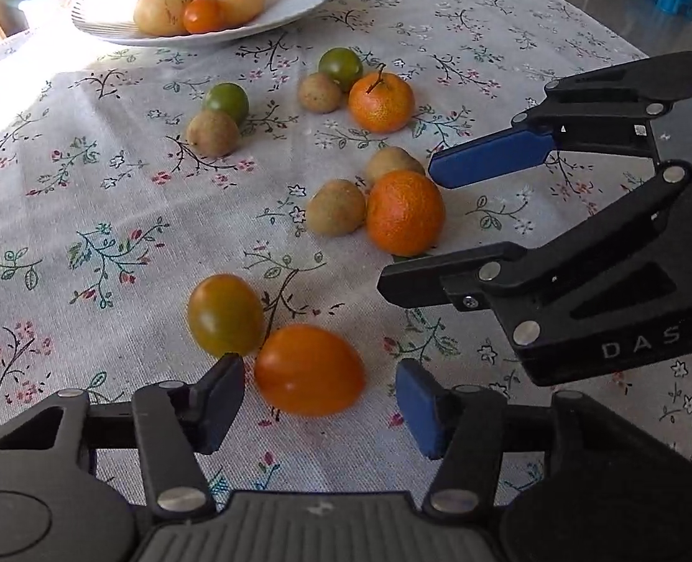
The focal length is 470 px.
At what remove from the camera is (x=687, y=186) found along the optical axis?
9.6 centimetres

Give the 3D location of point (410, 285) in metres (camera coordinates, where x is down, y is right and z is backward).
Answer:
(0.001, 0.021, -0.149)

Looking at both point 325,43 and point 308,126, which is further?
point 325,43

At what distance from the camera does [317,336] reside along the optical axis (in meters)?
0.151

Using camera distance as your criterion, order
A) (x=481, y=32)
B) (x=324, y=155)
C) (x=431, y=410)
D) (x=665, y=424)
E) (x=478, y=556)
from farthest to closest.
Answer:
(x=481, y=32) → (x=324, y=155) → (x=665, y=424) → (x=431, y=410) → (x=478, y=556)

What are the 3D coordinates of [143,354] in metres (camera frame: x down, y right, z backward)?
(0.028, -0.076, -0.161)

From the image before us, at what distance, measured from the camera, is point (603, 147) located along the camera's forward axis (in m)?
0.147

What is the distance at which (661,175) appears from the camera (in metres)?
0.106

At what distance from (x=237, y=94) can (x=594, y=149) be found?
181mm

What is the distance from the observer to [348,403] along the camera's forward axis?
0.490ft

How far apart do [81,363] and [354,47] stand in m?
0.265

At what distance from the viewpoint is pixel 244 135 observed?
244 millimetres

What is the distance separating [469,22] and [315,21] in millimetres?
148

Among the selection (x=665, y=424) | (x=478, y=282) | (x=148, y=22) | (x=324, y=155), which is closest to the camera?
(x=478, y=282)

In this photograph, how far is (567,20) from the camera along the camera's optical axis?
42.2cm

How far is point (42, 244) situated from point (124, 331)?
6.6 centimetres

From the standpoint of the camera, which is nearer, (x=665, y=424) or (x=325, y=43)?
(x=665, y=424)

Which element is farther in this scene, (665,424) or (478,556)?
(665,424)

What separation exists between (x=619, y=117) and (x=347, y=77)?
6.76 inches

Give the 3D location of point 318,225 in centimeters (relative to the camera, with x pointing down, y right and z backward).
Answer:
(-2.3, -1.2, -19.5)

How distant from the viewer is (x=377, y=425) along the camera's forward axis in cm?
15.6

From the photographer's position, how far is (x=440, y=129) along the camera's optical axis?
25.4 cm

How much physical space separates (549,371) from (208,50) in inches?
11.90
